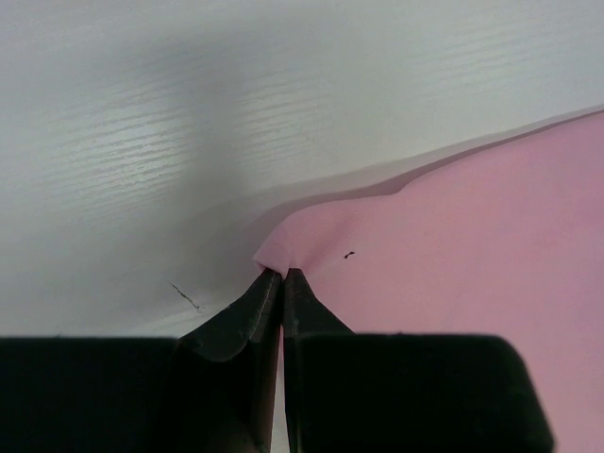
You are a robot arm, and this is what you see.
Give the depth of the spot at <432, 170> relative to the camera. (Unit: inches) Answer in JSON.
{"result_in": 6.7}
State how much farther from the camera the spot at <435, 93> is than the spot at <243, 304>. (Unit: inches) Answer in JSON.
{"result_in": 2.3}
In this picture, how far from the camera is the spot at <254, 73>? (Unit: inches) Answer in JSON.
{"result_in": 5.7}
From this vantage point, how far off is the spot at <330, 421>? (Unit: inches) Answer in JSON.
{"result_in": 1.2}
